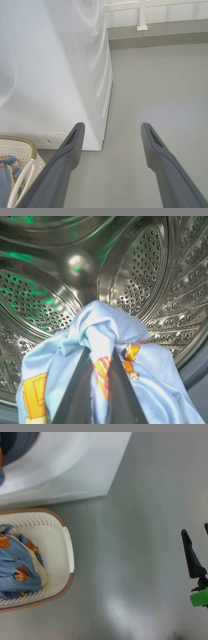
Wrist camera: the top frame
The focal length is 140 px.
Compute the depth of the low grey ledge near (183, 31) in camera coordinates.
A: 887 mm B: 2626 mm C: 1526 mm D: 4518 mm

A

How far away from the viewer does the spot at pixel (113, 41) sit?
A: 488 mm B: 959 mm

B

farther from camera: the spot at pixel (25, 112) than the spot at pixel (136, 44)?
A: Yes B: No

B

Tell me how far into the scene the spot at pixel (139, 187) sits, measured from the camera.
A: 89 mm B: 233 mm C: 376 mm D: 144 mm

C

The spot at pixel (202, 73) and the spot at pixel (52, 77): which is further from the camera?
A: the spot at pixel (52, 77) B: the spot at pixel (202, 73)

B

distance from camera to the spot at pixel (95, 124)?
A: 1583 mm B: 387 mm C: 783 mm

B

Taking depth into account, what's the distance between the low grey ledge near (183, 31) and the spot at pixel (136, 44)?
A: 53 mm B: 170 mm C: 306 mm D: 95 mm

C

